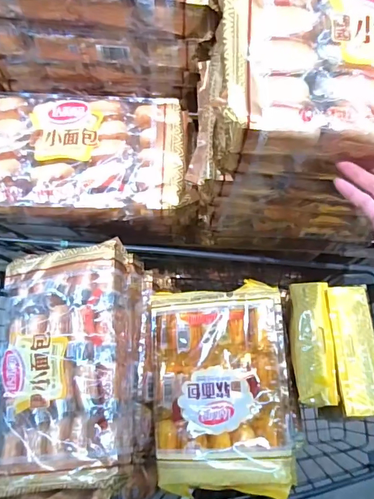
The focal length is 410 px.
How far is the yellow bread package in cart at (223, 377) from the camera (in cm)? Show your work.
Opposite edges: (251, 280), (258, 496)
Real size ≈ 36.0 cm
Size in the image = √((258 - 251)² + (496 - 280)²) = 216 px
Depth = focal length · real size / size in the image = 410 · 36.0 / 216 = 68.3 cm
